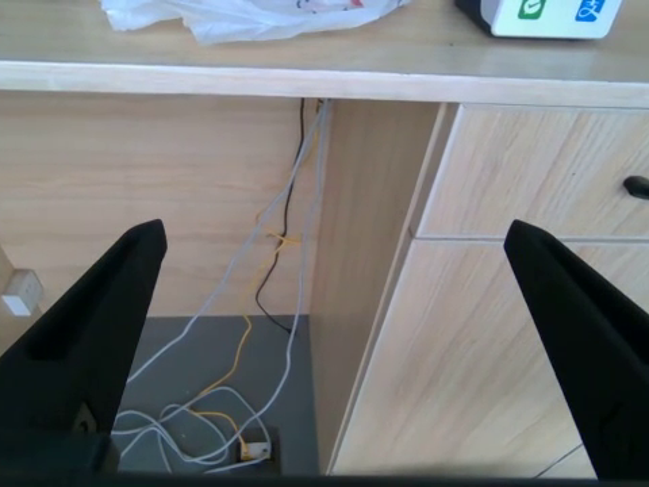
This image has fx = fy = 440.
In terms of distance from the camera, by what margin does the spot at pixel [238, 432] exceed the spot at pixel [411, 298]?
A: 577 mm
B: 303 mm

A

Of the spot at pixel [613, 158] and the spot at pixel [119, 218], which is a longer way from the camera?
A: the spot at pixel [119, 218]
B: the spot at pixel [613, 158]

A

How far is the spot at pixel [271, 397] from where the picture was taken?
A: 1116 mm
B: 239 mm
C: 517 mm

A

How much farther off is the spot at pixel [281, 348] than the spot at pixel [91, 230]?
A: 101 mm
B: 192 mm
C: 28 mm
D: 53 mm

B

